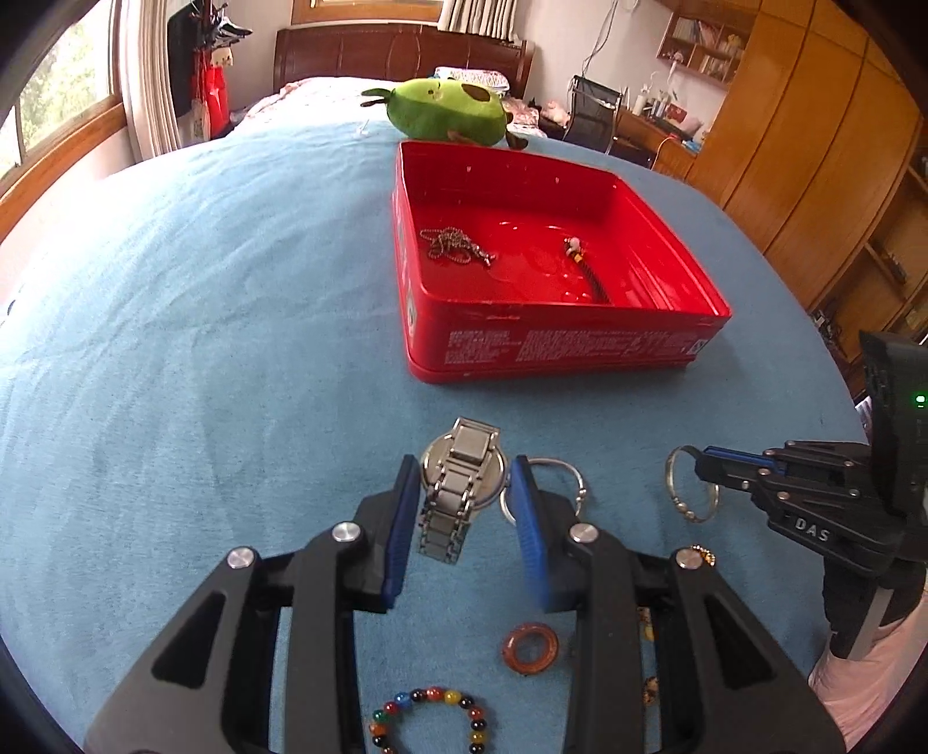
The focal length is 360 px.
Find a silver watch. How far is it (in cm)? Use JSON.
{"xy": [465, 467], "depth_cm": 11.9}
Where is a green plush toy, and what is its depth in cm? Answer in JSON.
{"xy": [427, 108], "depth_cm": 38.8}
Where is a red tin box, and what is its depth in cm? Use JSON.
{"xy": [520, 315], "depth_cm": 18.1}
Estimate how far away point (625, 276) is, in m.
0.33
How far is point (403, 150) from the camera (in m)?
0.28
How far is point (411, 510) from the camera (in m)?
0.10
